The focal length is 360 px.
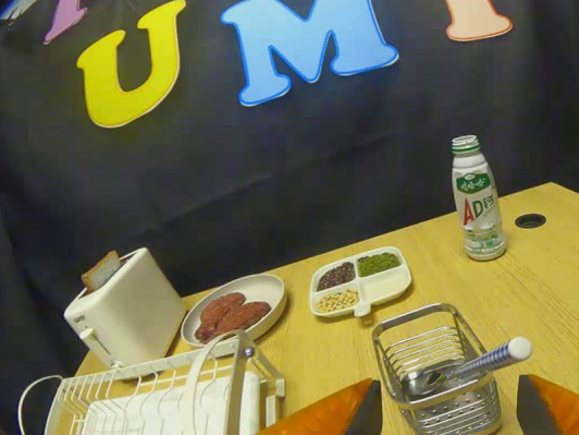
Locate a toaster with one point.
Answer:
[126, 306]

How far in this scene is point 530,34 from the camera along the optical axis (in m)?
0.624

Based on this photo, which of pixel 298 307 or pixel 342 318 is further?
pixel 298 307

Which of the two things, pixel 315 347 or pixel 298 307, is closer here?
pixel 315 347

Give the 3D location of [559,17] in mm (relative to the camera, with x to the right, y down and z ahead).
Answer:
(593, -631, 588)

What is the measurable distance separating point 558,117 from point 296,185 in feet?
2.215

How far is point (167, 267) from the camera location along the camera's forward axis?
2.974ft

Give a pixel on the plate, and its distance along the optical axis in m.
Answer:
(266, 304), 0.581 m

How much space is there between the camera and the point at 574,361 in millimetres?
215

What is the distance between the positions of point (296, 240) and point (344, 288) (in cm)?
33.8

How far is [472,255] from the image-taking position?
0.473m

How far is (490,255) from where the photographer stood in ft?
1.484

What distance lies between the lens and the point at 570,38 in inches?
23.45

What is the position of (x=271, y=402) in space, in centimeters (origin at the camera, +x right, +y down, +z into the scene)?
(-4.0, 21.9, 34.1)

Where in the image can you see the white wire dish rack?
(126, 421)

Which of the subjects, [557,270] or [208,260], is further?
[208,260]

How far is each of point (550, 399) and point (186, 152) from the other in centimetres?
85.4

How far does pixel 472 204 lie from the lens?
432 millimetres

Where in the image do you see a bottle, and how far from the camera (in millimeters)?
(478, 200), 426 millimeters

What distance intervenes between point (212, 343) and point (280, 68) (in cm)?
66.0

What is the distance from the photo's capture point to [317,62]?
29.12 inches

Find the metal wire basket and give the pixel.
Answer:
(442,383)
